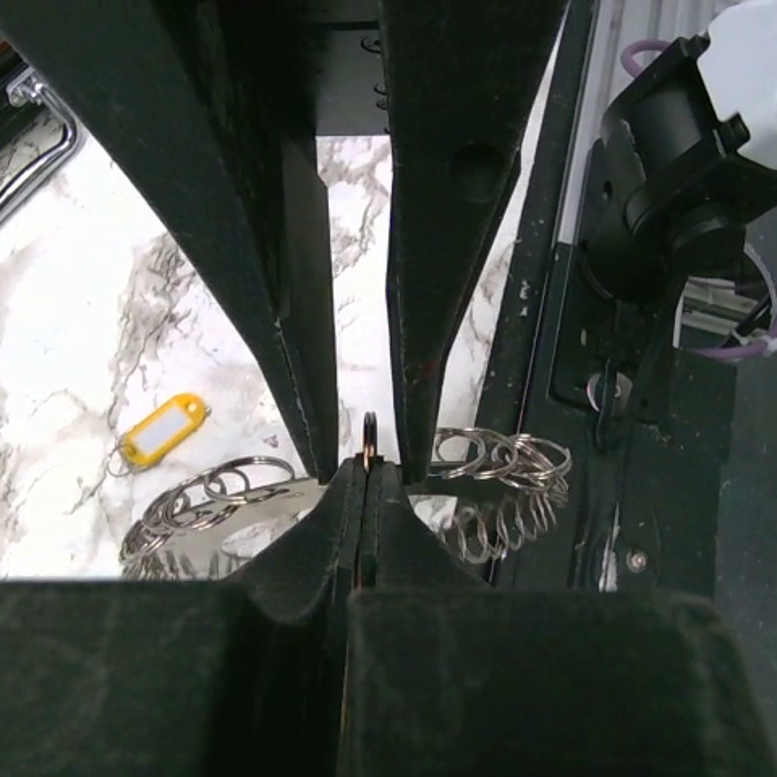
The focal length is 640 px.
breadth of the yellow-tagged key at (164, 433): 23 mm
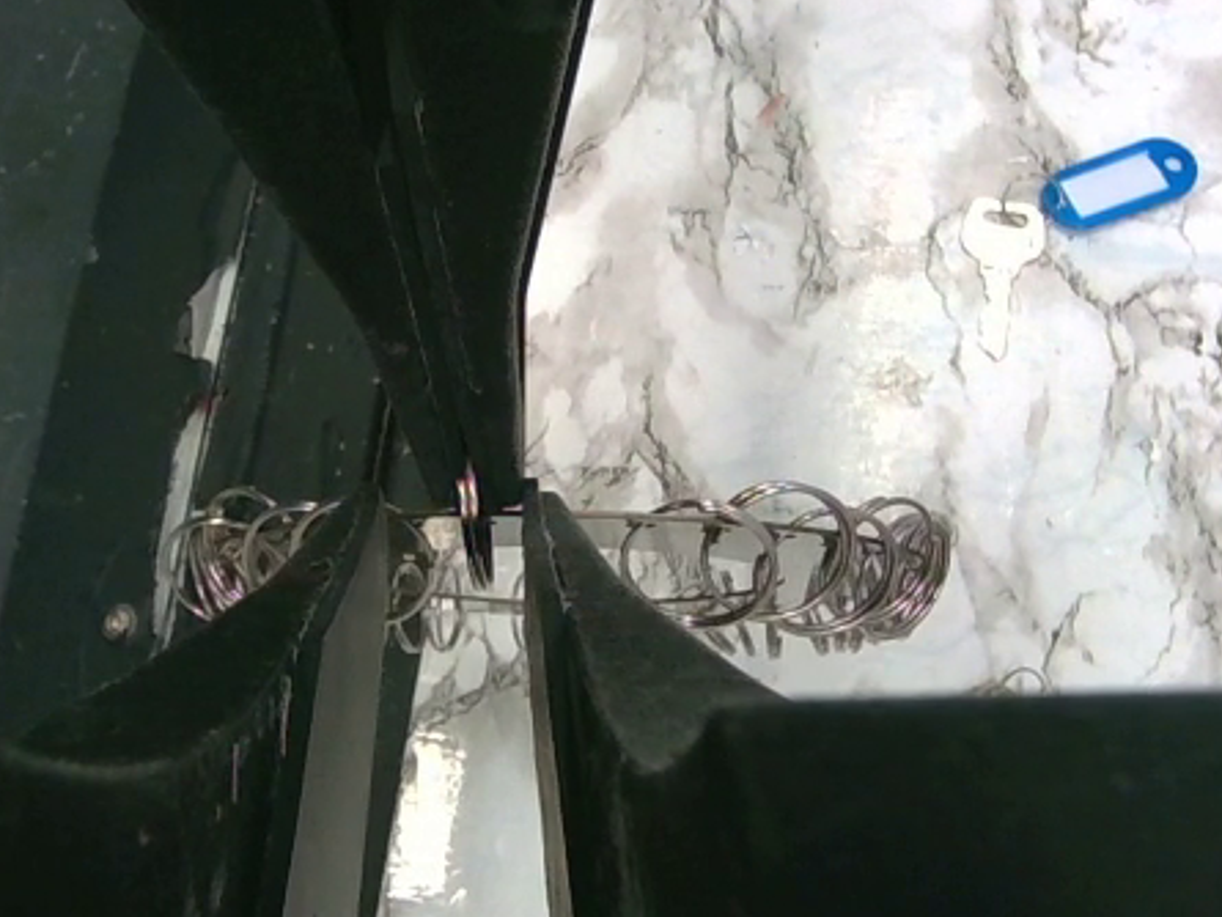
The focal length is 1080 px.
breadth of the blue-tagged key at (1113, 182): 24 mm
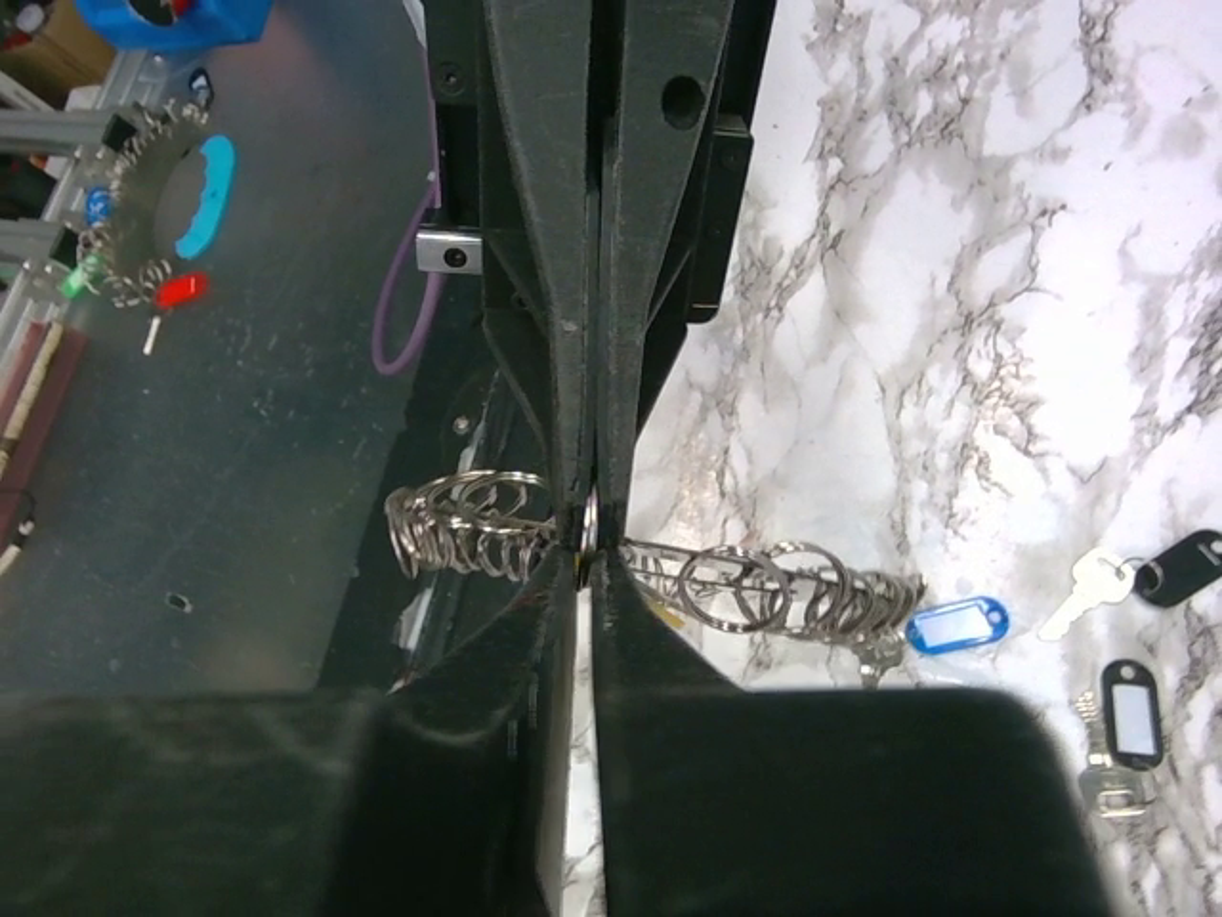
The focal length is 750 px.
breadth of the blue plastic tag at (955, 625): 24 mm
